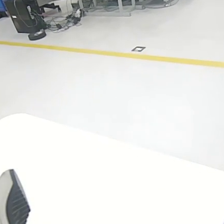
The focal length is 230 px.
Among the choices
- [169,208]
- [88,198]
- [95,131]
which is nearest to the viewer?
[169,208]

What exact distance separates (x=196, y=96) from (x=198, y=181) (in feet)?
4.686

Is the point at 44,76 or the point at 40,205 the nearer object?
the point at 40,205

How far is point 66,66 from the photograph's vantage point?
255.0 cm

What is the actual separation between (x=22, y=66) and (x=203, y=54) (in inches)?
76.14

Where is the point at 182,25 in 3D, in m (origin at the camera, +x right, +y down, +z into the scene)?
(0.825, -0.962, 2.828)

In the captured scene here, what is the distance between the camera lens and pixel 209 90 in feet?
5.463

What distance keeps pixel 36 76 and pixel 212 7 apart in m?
2.334

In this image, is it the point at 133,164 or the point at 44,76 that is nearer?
the point at 133,164

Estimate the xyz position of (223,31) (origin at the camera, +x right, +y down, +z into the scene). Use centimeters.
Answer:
(115.6, -78.7, 246.0)

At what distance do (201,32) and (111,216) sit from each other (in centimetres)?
263.4

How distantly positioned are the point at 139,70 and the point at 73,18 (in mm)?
2130

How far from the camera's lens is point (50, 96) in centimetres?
207.5

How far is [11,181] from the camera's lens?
0.338 feet

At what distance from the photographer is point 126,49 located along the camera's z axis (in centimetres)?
259.6

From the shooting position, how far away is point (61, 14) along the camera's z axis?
162.87 inches

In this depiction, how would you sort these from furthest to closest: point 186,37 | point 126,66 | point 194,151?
point 186,37
point 126,66
point 194,151

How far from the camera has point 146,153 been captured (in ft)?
1.249

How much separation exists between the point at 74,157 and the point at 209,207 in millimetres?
242

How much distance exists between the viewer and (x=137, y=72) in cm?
211.8

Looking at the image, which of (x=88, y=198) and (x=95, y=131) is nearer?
(x=88, y=198)

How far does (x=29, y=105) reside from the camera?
6.645 feet

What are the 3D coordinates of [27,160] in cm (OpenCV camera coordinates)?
(-15.7, 9.5, 42.9)
